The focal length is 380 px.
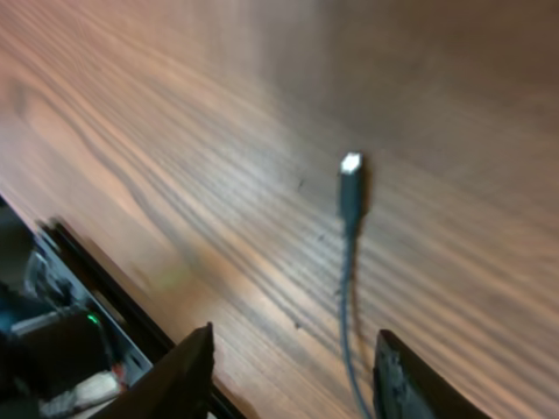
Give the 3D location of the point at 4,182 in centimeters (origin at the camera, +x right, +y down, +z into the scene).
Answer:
(-35.6, -3.6, 50.0)

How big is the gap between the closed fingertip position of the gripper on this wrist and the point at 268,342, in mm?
161

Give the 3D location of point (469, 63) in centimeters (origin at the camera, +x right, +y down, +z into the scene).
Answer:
(7.2, -5.5, 13.9)

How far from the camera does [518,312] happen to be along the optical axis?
14.7 cm

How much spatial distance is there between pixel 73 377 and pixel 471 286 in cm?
29.0

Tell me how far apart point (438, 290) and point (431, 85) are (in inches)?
3.49

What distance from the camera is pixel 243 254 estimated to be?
241 mm

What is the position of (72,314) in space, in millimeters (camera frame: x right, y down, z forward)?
(-173, 89, 323)

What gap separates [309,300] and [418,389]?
15.5 centimetres

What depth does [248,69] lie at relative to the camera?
206 mm

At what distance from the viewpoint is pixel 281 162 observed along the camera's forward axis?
206mm

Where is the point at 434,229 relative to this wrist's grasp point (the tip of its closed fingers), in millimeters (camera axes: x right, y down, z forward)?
(64, -26, 66)

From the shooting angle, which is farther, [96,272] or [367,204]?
[96,272]

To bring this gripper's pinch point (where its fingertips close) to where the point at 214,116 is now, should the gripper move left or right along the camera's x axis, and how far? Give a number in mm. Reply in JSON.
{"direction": "left", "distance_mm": 42}

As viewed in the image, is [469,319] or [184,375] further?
[469,319]

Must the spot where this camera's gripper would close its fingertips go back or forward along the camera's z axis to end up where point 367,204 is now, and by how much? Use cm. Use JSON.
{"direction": "forward", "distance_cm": 8.4}

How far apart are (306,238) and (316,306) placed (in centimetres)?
4.1

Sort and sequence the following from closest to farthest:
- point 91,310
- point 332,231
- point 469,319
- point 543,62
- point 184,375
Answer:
point 184,375
point 543,62
point 469,319
point 332,231
point 91,310

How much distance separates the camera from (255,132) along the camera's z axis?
0.212 m

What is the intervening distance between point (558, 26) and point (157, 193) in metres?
0.252

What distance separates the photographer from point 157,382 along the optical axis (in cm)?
6.6

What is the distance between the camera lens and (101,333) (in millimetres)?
321

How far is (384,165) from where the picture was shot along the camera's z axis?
16.9 centimetres

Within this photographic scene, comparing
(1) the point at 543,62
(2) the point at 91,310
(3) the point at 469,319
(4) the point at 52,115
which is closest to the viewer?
(1) the point at 543,62

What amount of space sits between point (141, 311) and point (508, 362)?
11.42 inches

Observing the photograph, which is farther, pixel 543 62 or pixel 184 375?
pixel 543 62

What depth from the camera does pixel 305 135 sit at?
0.192m
